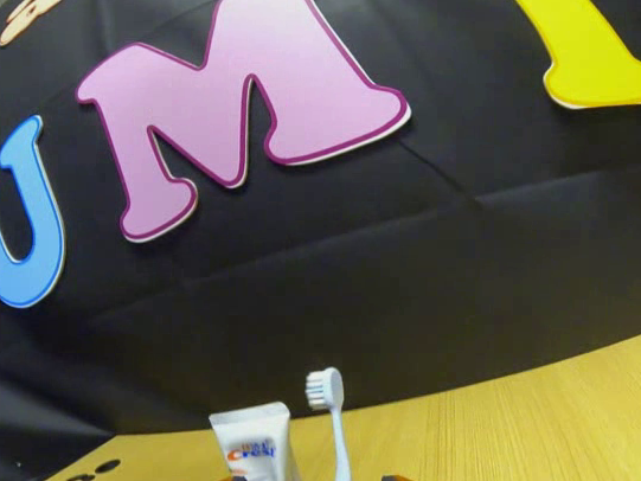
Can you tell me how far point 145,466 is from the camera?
423 mm

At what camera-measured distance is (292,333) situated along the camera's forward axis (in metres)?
0.422

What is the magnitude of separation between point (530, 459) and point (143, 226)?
47.8cm

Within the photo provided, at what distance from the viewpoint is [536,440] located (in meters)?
0.226

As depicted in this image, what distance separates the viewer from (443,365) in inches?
15.48

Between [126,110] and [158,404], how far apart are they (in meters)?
0.500

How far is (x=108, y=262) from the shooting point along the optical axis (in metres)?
0.453

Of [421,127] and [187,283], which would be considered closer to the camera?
[421,127]

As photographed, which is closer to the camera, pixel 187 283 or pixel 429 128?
pixel 429 128

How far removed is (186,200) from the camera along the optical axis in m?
0.407

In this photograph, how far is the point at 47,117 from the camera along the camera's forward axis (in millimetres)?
436

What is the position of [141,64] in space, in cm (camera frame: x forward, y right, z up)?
(39.2, -21.3, 26.4)

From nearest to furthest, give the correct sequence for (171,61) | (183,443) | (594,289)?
(594,289) → (171,61) → (183,443)

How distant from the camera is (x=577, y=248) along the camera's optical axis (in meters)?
0.329

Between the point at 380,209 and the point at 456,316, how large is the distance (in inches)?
5.91

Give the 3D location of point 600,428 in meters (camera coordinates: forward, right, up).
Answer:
(0.199, 0.221, -0.147)

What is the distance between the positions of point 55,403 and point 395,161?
76.1 centimetres

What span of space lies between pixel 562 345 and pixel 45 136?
752 millimetres

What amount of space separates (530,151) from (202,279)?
0.389m

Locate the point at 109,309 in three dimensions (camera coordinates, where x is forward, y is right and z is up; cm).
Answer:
(47.4, -30.1, -9.9)

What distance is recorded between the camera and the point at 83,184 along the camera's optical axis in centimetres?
43.7

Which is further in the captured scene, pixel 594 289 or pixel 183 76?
pixel 183 76

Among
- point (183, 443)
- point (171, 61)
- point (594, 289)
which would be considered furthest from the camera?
point (183, 443)
